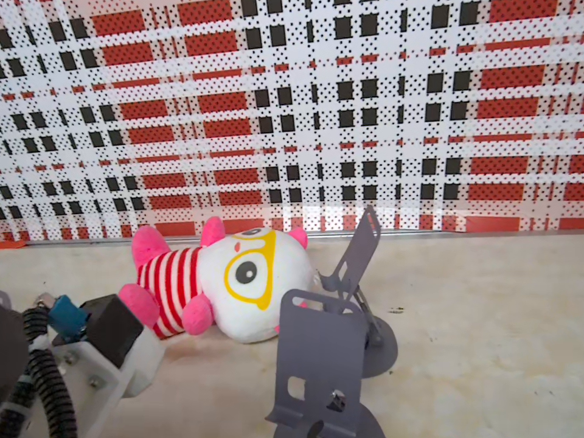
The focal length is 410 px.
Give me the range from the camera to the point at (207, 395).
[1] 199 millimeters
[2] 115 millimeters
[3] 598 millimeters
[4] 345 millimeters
[4] 345 millimeters
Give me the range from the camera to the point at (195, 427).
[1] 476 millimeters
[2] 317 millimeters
[2] 317 millimeters
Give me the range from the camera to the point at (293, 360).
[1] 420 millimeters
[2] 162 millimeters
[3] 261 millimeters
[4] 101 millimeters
[3] 261 millimeters
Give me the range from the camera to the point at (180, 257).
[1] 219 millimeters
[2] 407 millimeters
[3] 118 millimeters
[2] 407 millimeters
